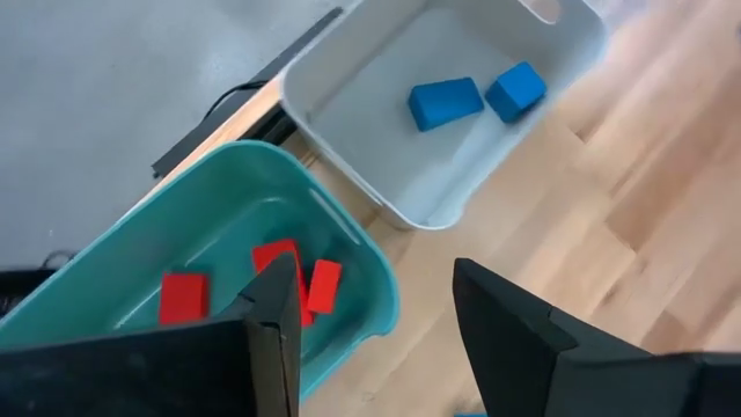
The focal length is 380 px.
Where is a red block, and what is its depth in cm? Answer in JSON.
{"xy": [183, 294], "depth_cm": 26.0}
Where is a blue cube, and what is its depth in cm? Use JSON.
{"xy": [515, 92], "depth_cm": 28.5}
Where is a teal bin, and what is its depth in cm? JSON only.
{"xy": [248, 200], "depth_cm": 28.2}
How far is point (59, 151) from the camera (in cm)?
110.5
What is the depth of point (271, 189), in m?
0.281
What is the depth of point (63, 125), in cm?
111.6
